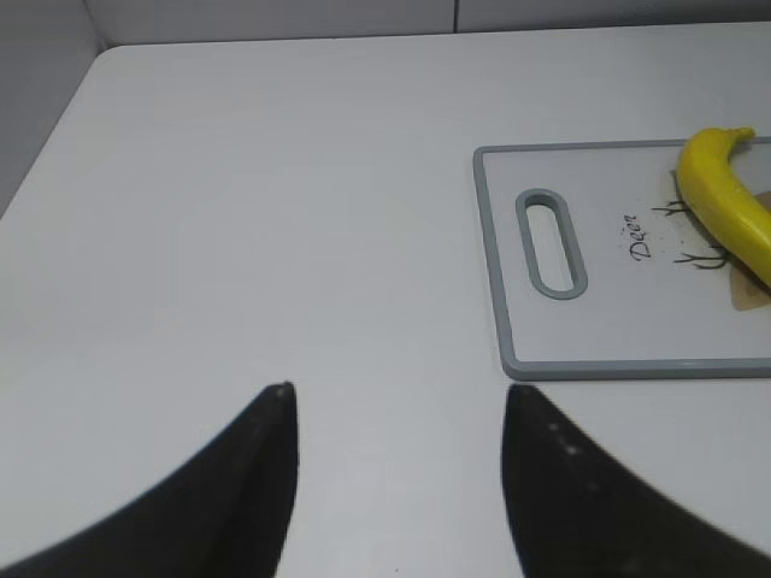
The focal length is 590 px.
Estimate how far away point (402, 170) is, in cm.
51.3
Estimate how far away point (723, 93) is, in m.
0.56
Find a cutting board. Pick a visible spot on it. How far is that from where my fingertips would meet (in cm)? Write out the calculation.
Where the fingertips would meet: at (399, 430), depth ≈ 12.0 cm
Cutting board: at (611, 282), depth ≈ 41.8 cm
Ahead = object depth - fingertip depth = 41.8 - 12.0 = 29.8 cm
Right of the fingertips ≈ 15.4 cm
Down from the fingertips ≈ -2.4 cm
Distance = √(ahead² + right² + down²) = √(29.8² + 15.4² + (-2.4)²) = 33.6 cm
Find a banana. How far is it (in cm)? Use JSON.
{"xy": [716, 195], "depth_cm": 42.7}
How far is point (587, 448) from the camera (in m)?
0.09
